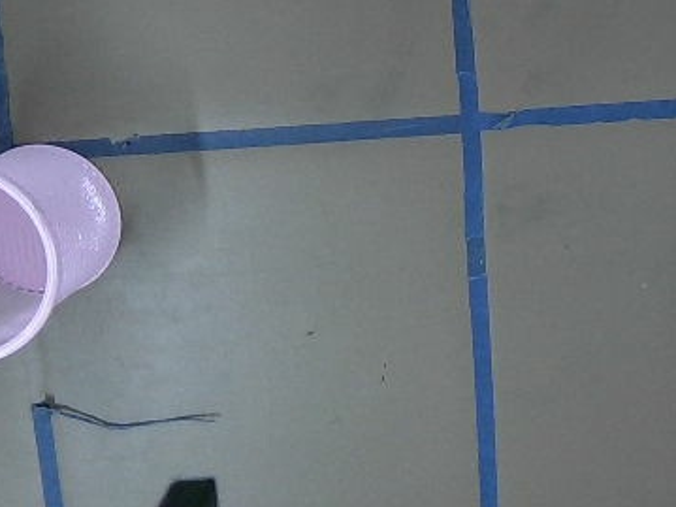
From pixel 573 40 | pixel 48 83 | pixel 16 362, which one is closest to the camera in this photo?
pixel 573 40

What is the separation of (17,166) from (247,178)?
113 millimetres

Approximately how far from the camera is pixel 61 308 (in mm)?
498

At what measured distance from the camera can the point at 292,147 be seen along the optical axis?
1.528 ft

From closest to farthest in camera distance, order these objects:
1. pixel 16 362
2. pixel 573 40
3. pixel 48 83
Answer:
1. pixel 573 40
2. pixel 48 83
3. pixel 16 362

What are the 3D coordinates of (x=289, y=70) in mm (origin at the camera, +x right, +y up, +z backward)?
(-26, 96, -456)

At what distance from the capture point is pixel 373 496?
20.06 inches

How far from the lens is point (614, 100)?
0.446m

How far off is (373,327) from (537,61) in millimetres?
168

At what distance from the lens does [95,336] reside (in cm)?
50.0

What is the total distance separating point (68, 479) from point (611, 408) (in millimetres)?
307

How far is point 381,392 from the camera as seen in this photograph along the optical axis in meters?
0.494

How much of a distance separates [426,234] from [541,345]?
89 millimetres

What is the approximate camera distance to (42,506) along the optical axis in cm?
52.7

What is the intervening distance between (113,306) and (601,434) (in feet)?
0.915

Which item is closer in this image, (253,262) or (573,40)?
(573,40)

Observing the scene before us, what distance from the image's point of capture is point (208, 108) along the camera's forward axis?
464mm

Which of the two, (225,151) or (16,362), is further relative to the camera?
(16,362)

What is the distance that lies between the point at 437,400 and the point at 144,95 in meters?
0.229

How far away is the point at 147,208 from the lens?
1.575ft

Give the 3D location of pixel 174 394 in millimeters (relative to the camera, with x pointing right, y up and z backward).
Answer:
(-90, -78, -504)

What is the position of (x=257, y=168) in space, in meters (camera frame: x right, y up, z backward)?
(-0.043, 0.045, -0.470)
